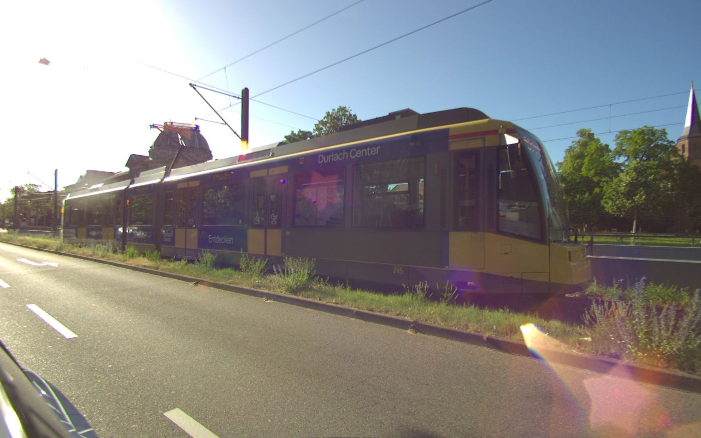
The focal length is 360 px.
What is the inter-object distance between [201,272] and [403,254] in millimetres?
5922

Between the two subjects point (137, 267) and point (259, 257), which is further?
point (137, 267)

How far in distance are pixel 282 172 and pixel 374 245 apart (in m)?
3.16

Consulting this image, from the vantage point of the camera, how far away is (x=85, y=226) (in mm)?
18751

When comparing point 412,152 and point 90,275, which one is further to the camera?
point 90,275

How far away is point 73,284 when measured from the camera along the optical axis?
908 centimetres

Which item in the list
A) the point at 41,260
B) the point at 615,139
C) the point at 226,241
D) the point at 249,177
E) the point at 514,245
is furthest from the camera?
the point at 615,139

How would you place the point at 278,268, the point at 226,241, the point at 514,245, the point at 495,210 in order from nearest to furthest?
1. the point at 514,245
2. the point at 495,210
3. the point at 278,268
4. the point at 226,241

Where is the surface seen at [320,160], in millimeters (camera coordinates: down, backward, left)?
(-1204, -7821, 536)

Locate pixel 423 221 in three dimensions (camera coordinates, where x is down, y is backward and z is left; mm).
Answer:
(58, -6309, -1354)

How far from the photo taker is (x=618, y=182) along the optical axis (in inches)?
1069

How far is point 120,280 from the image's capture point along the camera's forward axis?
9.63 metres

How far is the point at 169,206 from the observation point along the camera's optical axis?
12.6 meters

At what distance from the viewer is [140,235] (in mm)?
14017

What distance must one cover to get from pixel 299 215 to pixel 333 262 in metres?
1.52

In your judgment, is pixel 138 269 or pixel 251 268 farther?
pixel 138 269

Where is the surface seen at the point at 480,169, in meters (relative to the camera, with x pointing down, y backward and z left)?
(-0.71, -5.55, -2.07)

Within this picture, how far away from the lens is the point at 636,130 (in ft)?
172

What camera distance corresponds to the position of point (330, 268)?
24.4ft

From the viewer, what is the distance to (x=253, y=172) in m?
9.36

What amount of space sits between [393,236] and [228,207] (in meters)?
5.42

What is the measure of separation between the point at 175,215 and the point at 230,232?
11.3ft

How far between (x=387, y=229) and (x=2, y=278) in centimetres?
1100
